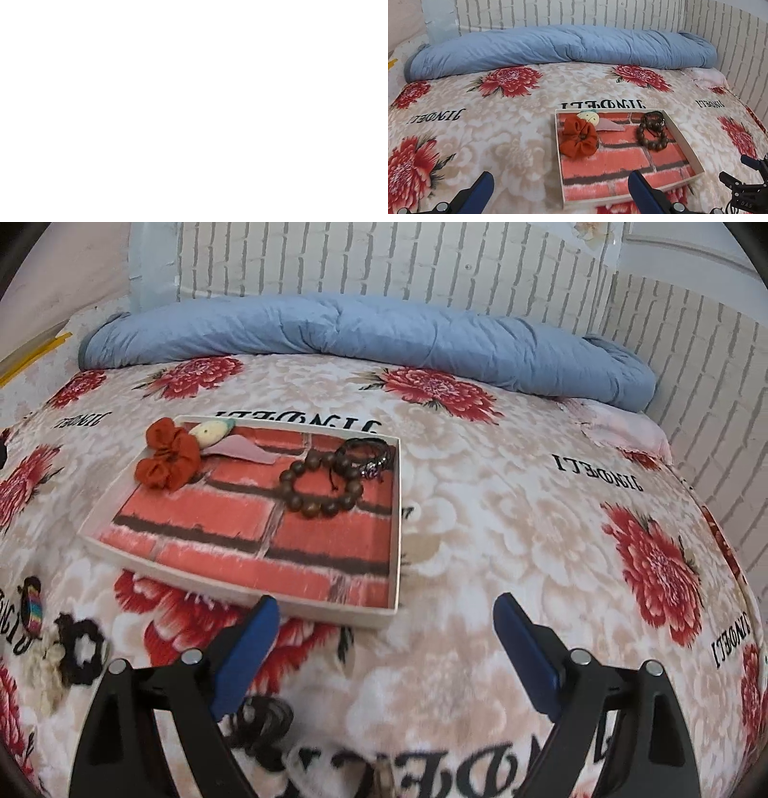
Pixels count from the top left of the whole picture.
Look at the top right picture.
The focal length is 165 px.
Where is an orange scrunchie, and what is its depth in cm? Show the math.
Location: (578, 140)
Edge pixels: (562, 133), (598, 144)
Span in the image = sqrt((598 - 562)^2 + (144 - 133)^2) = 38 px
True span: about 8.1 cm
Depth = focal length * true span / span in the image = 165 * 8.1 / 38 = 35.2 cm
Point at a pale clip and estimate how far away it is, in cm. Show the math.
Location: (588, 116)
Edge pixels: (579, 112), (614, 131)
Span in the image = sqrt((614 - 579)^2 + (131 - 112)^2) = 40 px
True span: about 9.8 cm
Depth = focal length * true span / span in the image = 165 * 9.8 / 40 = 40.4 cm
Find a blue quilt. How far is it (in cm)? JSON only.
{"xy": [560, 47], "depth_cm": 68.8}
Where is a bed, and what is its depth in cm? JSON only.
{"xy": [506, 122], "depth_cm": 41.5}
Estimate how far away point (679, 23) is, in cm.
94.5
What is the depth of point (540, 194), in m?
0.274
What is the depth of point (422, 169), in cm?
28.1
